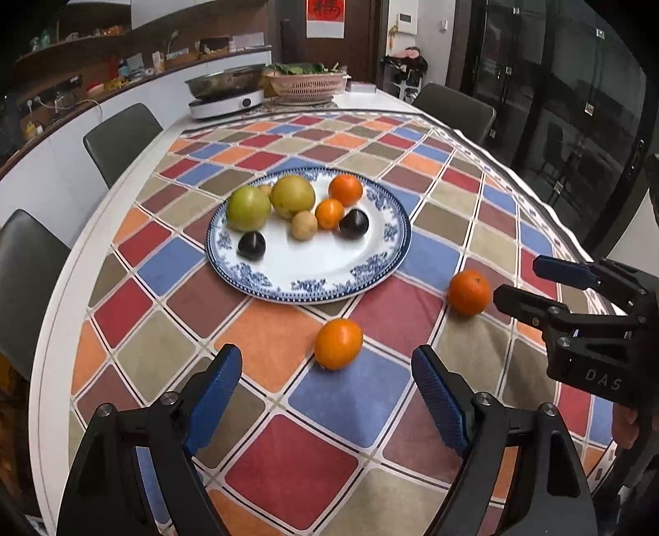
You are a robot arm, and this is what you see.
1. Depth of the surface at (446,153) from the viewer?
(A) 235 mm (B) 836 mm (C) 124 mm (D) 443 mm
(D)
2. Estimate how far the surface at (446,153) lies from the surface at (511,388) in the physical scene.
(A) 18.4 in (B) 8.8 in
(A)
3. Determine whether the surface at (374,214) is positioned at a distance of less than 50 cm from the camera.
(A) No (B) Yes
(B)
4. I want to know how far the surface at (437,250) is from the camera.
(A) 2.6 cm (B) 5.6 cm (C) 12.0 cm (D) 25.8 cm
(D)
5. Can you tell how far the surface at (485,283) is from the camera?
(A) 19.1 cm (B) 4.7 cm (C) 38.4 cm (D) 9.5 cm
(A)
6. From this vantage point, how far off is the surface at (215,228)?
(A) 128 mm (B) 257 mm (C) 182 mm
(B)
